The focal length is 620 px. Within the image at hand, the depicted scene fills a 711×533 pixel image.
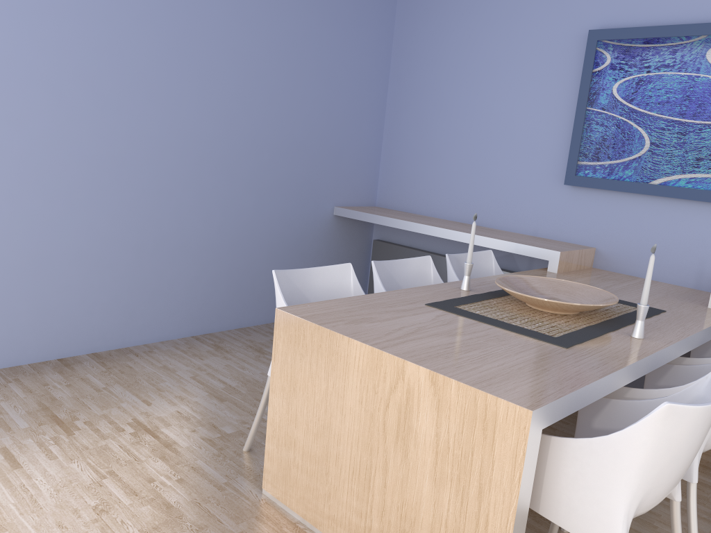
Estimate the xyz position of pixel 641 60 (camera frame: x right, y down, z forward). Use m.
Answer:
(1.58, -1.14, 3.40)

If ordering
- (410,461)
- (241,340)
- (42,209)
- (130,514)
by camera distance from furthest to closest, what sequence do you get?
(241,340) → (42,209) → (130,514) → (410,461)

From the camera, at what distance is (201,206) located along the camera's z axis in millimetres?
3819

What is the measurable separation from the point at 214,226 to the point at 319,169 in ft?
3.09

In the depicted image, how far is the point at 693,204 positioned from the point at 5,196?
3.57m

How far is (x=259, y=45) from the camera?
3881mm

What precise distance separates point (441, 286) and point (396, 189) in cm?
213

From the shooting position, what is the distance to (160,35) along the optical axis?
135 inches

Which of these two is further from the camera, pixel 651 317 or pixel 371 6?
pixel 371 6

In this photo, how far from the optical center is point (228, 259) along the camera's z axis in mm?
4048

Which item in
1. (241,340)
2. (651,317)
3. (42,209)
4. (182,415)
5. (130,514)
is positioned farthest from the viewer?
(241,340)

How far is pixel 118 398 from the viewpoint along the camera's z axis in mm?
2976

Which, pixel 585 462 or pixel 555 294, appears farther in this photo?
pixel 555 294

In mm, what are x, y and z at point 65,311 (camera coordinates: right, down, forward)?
(-1581, 248, 3357)

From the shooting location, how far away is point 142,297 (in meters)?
3.67

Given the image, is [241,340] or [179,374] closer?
[179,374]

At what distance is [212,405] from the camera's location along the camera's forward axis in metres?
2.99

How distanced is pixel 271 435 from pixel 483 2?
3.27 metres

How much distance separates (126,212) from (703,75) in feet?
10.5

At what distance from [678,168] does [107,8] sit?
313cm

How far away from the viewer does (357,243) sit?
4899 millimetres

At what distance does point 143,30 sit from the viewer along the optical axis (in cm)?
335

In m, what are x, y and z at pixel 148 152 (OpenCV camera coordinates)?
(-1.18, -0.65, 3.51)
